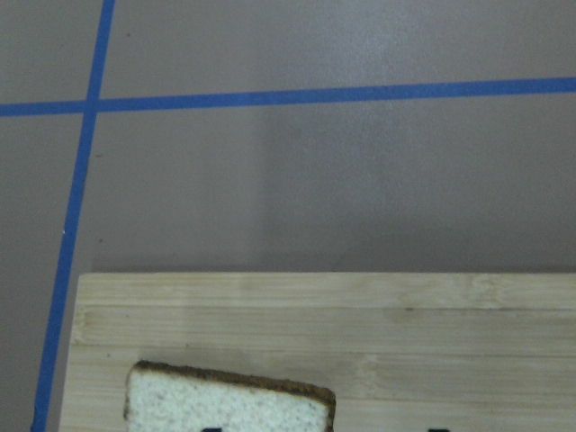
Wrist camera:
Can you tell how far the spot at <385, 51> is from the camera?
It's 278 mm away.
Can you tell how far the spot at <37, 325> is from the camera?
It's 268 mm away.
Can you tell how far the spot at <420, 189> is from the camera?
It's 254 mm away.
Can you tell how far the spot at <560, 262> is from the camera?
It's 233 mm away.
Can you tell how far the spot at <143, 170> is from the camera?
It's 283 mm away.
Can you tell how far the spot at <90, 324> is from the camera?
It's 245 mm away.
